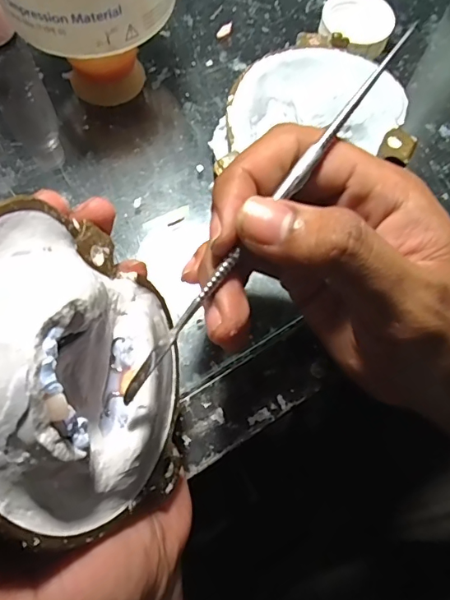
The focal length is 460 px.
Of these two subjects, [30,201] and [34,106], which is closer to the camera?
[30,201]

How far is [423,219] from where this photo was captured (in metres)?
0.15

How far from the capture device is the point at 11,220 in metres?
0.12

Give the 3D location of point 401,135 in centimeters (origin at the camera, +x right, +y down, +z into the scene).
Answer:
(9.1, -8.5, 24.0)

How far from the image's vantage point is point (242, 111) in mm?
245

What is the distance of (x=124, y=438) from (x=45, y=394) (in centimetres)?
4.3

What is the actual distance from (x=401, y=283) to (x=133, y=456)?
0.321 feet

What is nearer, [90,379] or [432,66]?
[90,379]

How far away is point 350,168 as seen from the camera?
0.510 ft

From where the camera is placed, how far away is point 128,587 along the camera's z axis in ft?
0.46

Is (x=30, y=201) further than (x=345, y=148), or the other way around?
(x=345, y=148)

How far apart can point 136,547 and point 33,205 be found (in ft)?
0.37

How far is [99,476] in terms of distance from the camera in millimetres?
139

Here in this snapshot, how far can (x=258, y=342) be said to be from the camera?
0.778 feet

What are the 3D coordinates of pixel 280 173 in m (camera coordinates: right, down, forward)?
(0.018, -0.042, 0.152)

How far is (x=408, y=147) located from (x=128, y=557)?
223mm

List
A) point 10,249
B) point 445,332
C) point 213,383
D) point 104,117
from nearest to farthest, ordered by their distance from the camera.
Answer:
point 10,249 < point 445,332 < point 213,383 < point 104,117

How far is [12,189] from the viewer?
0.26 metres

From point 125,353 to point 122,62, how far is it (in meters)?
0.19

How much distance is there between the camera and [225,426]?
0.723 ft

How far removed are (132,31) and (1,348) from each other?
0.608 feet

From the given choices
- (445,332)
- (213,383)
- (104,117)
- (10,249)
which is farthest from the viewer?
(104,117)

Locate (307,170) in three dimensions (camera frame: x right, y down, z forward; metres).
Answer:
(0.027, -0.042, 0.151)
